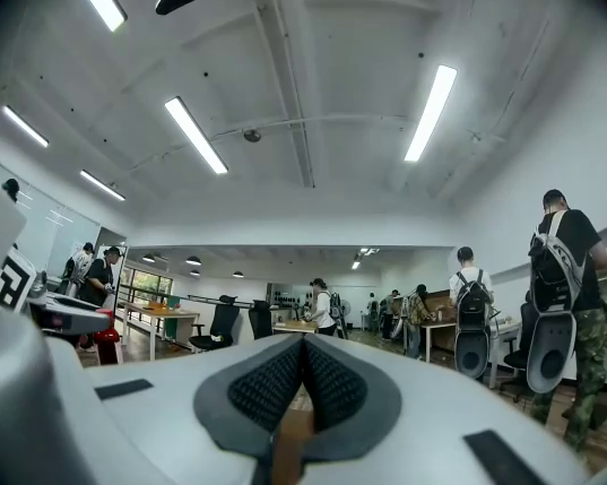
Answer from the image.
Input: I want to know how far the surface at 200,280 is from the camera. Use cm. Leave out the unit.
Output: 563.5
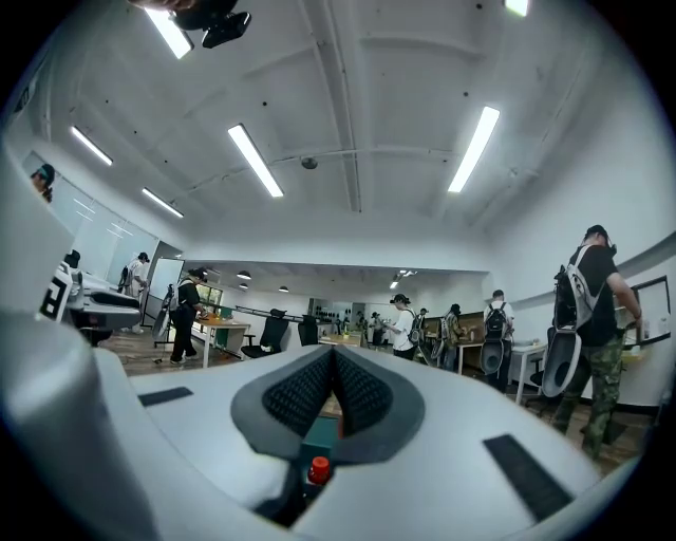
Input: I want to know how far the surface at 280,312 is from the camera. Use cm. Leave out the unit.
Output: 281.0
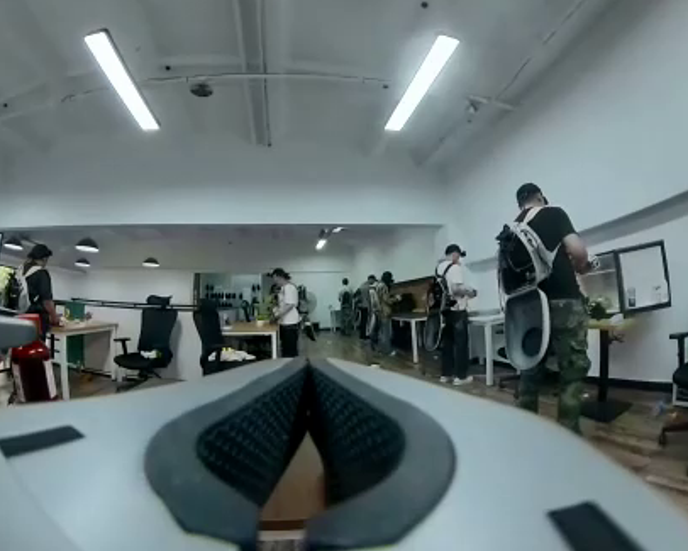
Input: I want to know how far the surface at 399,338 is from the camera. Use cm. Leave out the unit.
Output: 568.2
